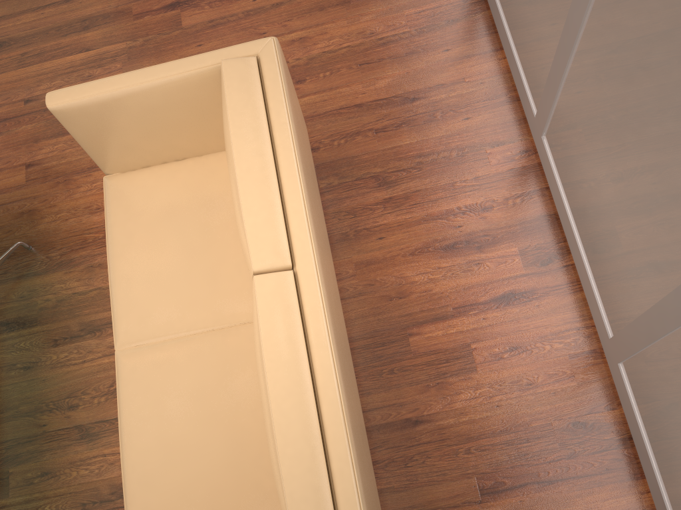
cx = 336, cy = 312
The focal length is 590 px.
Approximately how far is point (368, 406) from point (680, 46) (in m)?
1.60

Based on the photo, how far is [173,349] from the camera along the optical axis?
2.18 meters

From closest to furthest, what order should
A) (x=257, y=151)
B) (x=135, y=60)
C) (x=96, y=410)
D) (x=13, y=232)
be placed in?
(x=257, y=151) → (x=96, y=410) → (x=13, y=232) → (x=135, y=60)

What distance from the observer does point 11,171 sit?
301cm

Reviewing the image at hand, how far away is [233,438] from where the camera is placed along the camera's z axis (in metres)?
2.05

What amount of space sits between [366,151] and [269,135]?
37.5 inches

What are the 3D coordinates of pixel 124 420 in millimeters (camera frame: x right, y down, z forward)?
(-761, 389, 2111)

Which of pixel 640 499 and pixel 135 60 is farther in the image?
pixel 135 60

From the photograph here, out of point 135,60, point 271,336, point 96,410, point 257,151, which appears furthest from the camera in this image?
point 135,60

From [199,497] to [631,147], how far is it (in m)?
1.78

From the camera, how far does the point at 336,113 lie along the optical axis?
285cm

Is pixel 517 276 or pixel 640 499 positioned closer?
pixel 640 499

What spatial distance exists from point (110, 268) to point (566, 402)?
1.88 metres

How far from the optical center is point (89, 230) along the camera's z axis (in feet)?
9.34

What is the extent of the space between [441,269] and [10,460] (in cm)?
206

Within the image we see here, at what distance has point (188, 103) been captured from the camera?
2163 mm

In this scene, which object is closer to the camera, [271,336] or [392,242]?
[271,336]

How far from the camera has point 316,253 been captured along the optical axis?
5.91ft

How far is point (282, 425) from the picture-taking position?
5.29 ft

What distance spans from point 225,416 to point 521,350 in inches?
48.0

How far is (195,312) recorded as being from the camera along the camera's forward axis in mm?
2207

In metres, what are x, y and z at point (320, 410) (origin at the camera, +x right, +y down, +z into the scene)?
(-0.05, 0.28, 1.66)

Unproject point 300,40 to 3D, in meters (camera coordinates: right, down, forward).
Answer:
(-0.18, -1.39, 3.00)
